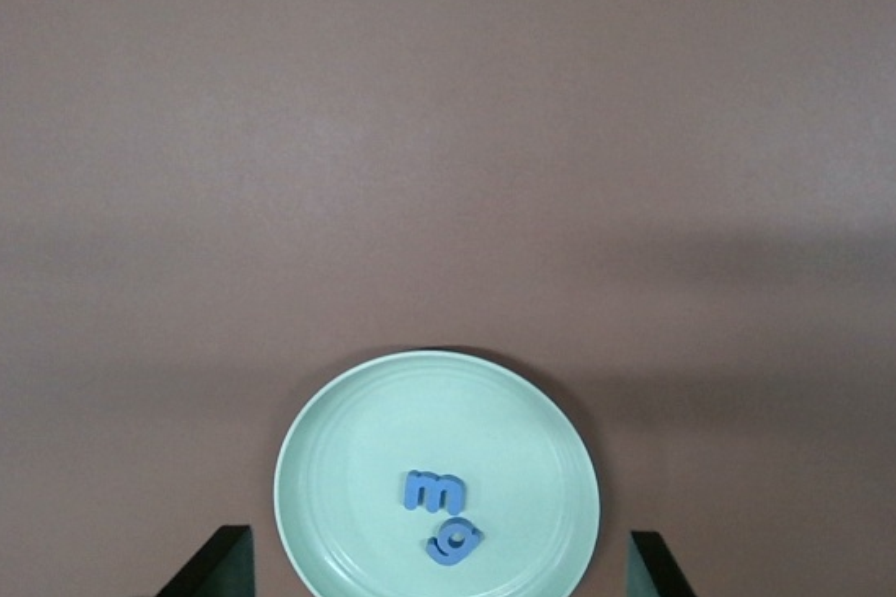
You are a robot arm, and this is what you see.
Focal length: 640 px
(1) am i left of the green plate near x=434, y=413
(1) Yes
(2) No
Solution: 2
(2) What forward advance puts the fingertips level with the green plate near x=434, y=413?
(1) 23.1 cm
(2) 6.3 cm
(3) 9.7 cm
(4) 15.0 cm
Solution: 1
